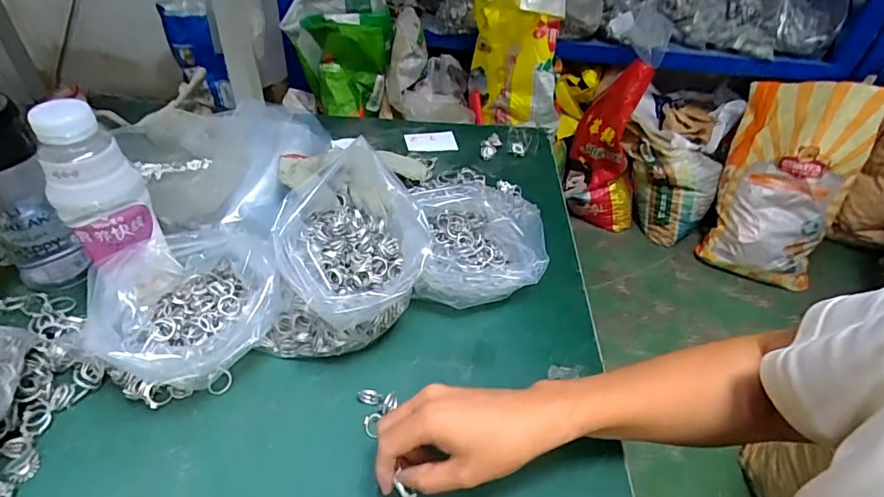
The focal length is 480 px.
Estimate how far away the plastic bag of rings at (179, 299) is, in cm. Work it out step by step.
Endpoints: (86, 305), (278, 305)
Real span ≈ 16.7 cm
Span in the image = 278 - 86 = 192 px
Depth = focal length * real span / span in the image = 480 * 16.7 / 192 = 41.8 cm
